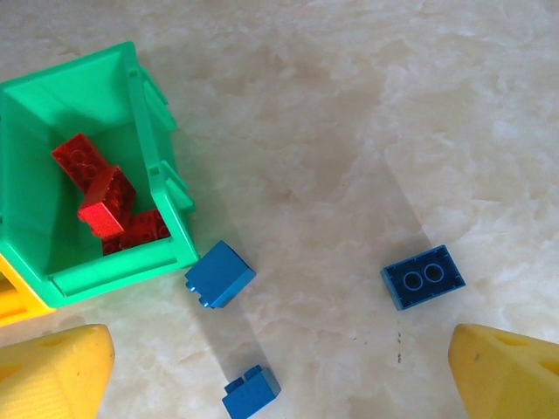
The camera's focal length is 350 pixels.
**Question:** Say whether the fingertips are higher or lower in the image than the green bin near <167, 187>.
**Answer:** Lower.

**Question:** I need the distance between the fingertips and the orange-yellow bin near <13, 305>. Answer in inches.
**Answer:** 10.4 inches.

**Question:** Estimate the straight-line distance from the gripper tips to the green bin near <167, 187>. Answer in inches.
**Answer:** 6.7 inches.

